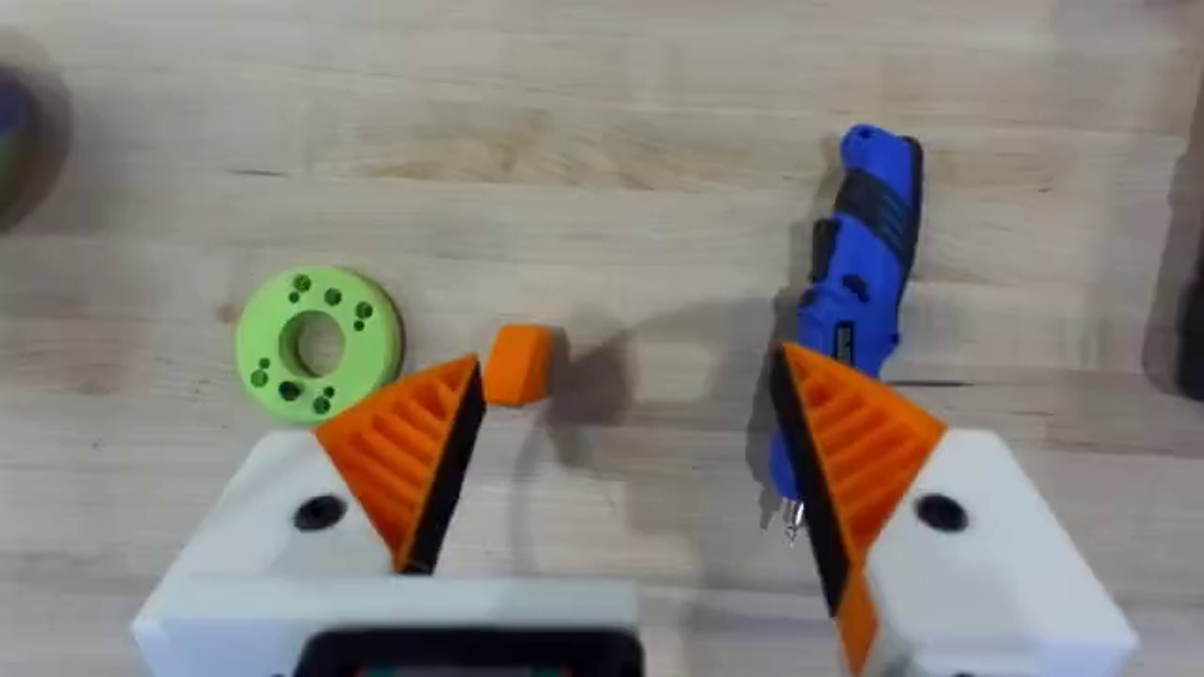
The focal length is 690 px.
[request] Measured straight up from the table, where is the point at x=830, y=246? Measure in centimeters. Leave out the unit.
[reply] 2.7
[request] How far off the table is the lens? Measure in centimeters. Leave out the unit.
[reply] 39.7
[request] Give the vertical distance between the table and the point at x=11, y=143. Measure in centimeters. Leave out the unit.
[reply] 2.2
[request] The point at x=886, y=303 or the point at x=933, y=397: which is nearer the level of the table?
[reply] point at x=933, y=397
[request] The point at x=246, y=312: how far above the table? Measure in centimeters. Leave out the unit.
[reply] 1.9
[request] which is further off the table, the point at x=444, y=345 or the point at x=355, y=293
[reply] point at x=355, y=293
